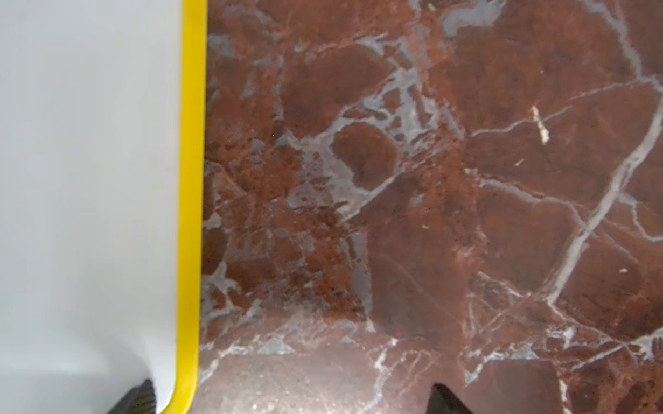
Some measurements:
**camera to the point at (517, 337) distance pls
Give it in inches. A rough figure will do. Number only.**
5

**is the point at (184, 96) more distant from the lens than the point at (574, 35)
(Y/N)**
N

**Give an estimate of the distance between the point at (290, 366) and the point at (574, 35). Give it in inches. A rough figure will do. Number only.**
5

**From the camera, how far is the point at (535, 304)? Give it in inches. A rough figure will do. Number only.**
5

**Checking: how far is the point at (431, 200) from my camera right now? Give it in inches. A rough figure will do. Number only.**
5

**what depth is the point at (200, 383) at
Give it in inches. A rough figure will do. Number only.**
4

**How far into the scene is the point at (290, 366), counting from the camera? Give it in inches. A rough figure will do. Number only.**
4

